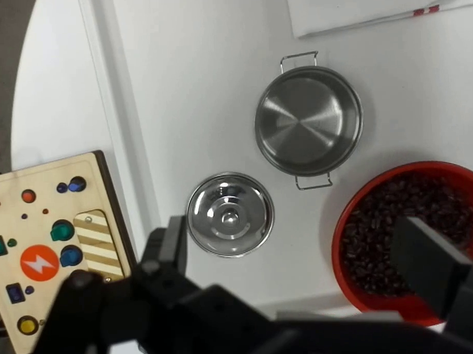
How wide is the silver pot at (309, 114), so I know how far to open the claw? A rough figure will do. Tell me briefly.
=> 101 mm, roughly.
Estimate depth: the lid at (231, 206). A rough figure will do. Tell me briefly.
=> That's 397 mm.
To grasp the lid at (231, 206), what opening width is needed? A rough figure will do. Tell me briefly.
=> I'd put it at 91 mm.
